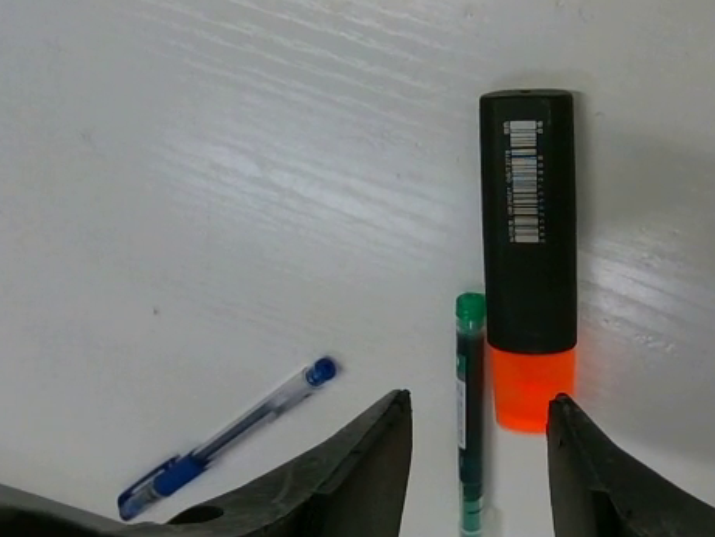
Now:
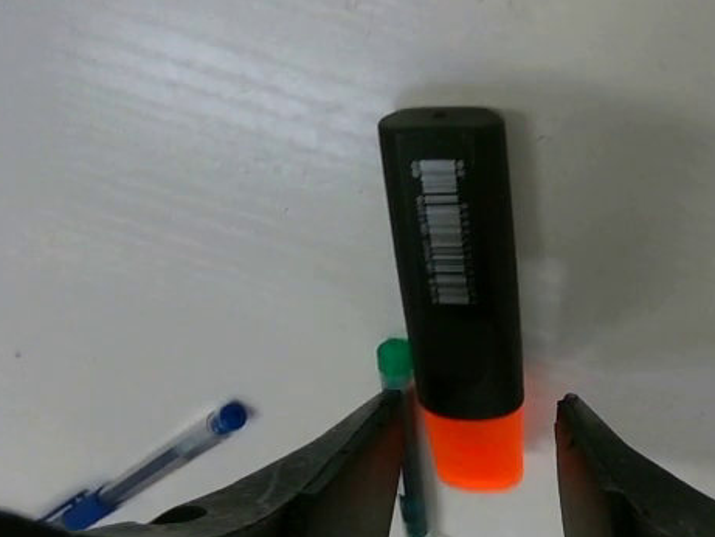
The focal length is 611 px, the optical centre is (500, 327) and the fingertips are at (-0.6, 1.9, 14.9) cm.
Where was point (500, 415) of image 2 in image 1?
[557, 351]
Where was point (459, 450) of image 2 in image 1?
[520, 387]
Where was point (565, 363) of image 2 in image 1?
[611, 313]
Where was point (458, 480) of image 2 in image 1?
[516, 421]
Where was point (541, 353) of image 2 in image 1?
[592, 303]
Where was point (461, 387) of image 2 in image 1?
[525, 322]
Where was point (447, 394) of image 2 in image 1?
[513, 330]
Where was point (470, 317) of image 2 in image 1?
[538, 256]
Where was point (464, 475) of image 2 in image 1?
[522, 415]
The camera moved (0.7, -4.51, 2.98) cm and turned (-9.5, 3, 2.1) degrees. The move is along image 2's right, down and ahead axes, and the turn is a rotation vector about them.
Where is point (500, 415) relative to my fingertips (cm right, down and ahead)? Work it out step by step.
In image 1: (557, 351)
Lens distortion: small
With the camera's turn undone = (557, 351) rotated by (9.5, -3, -2.1) degrees = (524, 248)
Disparity in y = 248 − 415 = -167 px
Pixels from centre = 248 − 327 = -79 px
Depth = (focal length × move down − pixels from centre × move ahead) ÷ disparity = (611 × (-4.51) − (-79) × 2.98) ÷ (-167) = (-2755.61 − (-235.42)) ÷ (-167) = -2520.19 ÷ (-167) = 15.1 cm
Right of the camera = (x − centre x) × depth ÷ focal length = (500 − 500) × 15.1 ÷ 611 = 0.0 cm
Down from the camera = (y − centre y) × depth ÷ focal length = (415 − 327) × 15.1 ÷ 611 = 2.2 cm
From the fingertips = (right, down, depth) − fingertips = (0.0, 2.2, 15.1) − (-0.6, 1.9, 14.9) = (0.6, 0.3, 0.2) cm
Would the fingertips close on that exact spot? yes
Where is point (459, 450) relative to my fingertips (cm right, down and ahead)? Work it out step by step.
In image 1: (520, 387)
Lens distortion: small
With the camera's turn undone = (520, 387) rotated by (9.5, -3, -2.1) degrees = (488, 285)
Disparity in y = 285 − 450 = -165 px
Pixels from centre = 285 − 327 = -42 px
Depth = (focal length × move down − pixels from centre × move ahead) ÷ disparity = (611 × (-4.51) − (-42) × 2.98) ÷ (-165) = (-2755.61 − (-125.16)) ÷ (-165) = -2630.45 ÷ (-165) = 15.9 cm
Right of the camera = (x − centre x) × depth ÷ focal length = (459 − 500) × 15.9 ÷ 611 = -1.1 cm
Down from the camera = (y − centre y) × depth ÷ focal length = (450 − 327) × 15.9 ÷ 611 = 3.2 cm
From the fingertips = (right, down, depth) − fingertips = (-1.1, 3.2, 15.9) − (-0.6, 1.9, 14.9) = (-0.5, 1.3, 1.0) cm
Would the fingertips close on that exact spot? maybe
